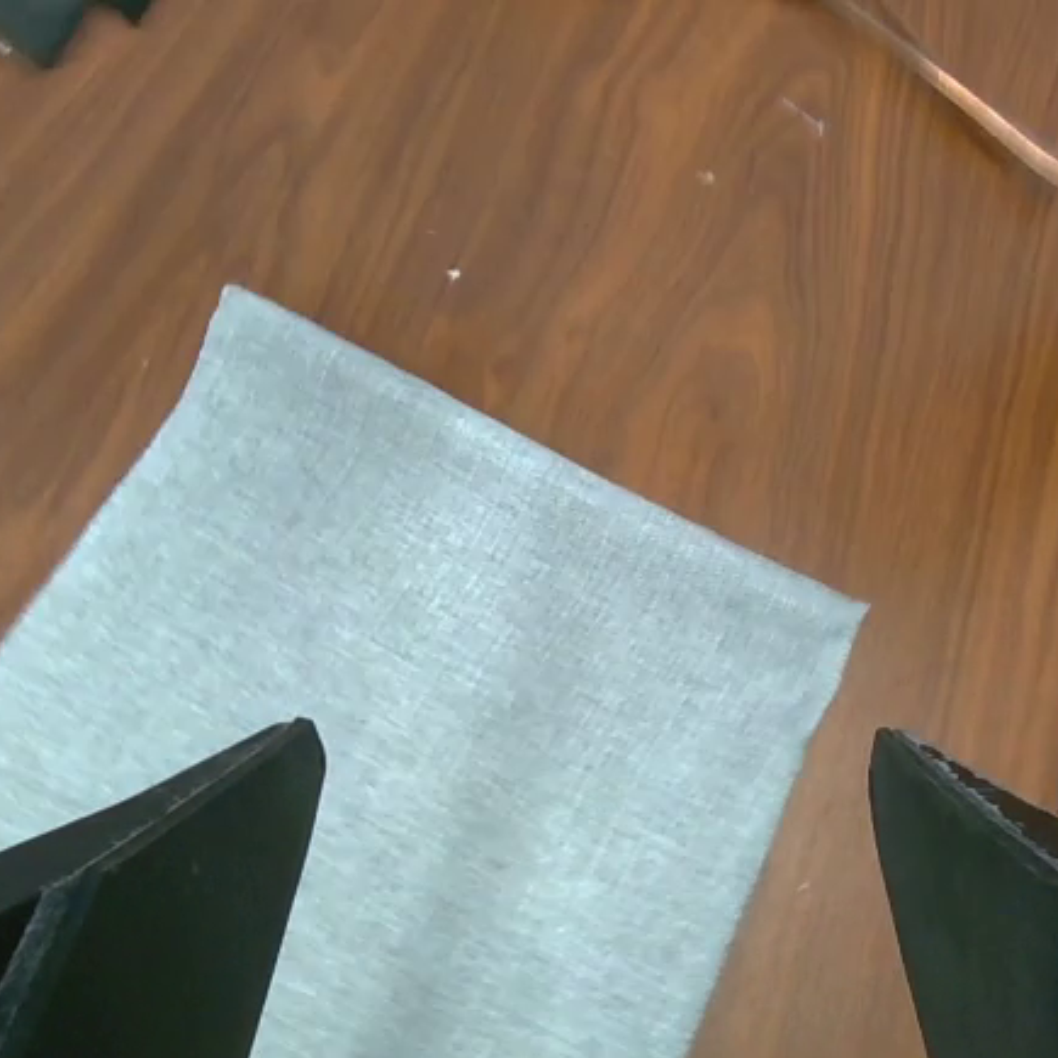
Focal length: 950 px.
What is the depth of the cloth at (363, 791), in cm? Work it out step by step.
Actual size: about 25.3 cm
Edges: (25, 617), (717, 973)
Size in pixels = sqrt((717 - 25)^2 + (973 - 617)^2) = 778 px
Distance from the camera = focal length * actual size / size in pixels = 950 * 25.3 / 778 = 30.9 cm
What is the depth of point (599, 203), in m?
0.394
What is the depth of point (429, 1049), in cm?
28.6
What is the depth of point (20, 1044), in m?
0.076
